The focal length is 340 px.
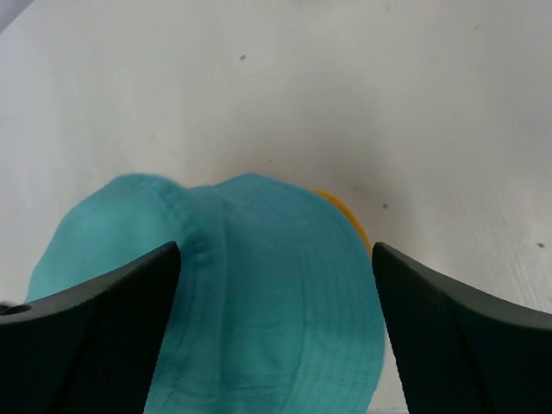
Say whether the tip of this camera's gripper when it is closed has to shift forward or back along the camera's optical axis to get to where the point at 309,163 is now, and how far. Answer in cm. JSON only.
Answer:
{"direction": "forward", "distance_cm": 20.9}

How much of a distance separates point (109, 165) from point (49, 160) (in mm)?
150

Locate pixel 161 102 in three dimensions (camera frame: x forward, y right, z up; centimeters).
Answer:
(44.9, -15.8, 14.4)

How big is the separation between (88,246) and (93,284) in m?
0.08

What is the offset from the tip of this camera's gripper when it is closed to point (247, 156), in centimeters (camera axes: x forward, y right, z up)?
(24.2, -3.6, 7.8)

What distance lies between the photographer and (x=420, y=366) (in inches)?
3.99

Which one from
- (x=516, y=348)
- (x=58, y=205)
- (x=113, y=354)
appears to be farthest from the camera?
(x=58, y=205)

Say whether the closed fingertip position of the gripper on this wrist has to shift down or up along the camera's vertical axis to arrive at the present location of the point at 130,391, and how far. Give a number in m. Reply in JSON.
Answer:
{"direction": "down", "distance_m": 0.039}

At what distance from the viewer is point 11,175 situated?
606 mm

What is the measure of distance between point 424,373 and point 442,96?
27.5cm

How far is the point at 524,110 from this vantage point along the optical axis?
0.908 ft

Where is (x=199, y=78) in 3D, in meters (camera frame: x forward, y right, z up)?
(0.422, -0.101, 0.164)

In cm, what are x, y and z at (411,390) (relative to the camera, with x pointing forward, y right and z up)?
(10.9, 4.3, -5.9)

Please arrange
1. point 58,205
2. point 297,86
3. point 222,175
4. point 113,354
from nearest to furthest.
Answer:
1. point 113,354
2. point 297,86
3. point 222,175
4. point 58,205

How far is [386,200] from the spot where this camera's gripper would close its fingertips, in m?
0.20

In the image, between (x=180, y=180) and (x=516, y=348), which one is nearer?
(x=516, y=348)

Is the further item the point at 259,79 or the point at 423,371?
the point at 259,79

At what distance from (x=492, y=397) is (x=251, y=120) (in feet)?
1.18

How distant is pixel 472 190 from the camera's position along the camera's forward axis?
0.29 meters

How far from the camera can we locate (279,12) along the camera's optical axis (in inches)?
14.75

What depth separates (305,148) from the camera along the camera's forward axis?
1.183 feet

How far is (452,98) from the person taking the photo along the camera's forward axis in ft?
0.98

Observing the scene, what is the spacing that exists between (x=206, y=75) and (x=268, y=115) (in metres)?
0.11

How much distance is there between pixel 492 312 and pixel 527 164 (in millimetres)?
260

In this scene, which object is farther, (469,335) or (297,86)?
(297,86)

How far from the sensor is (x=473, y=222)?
0.29m

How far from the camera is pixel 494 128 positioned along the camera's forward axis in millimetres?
286
